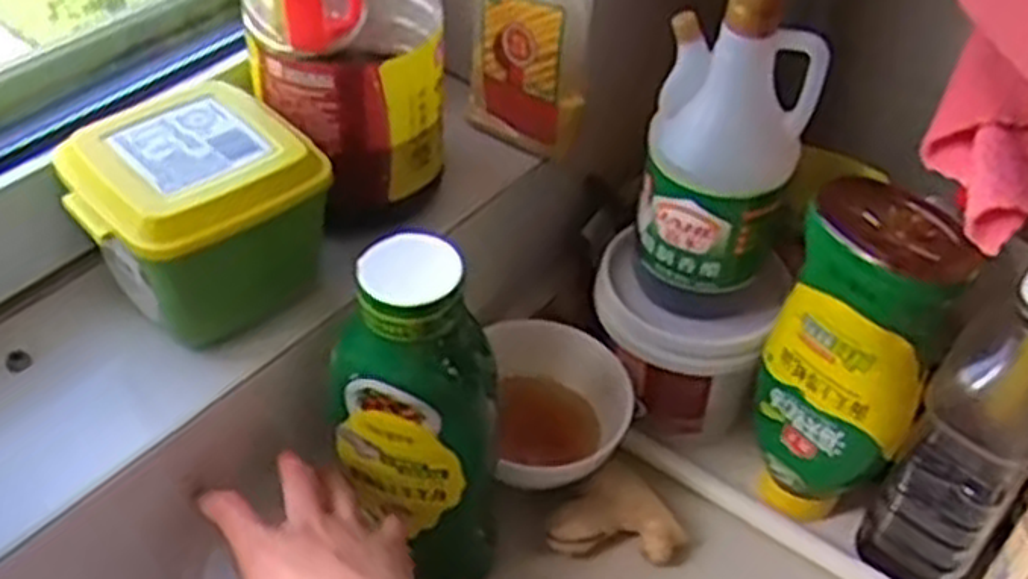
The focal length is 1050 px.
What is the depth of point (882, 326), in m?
0.607
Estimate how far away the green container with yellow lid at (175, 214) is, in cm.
57.4
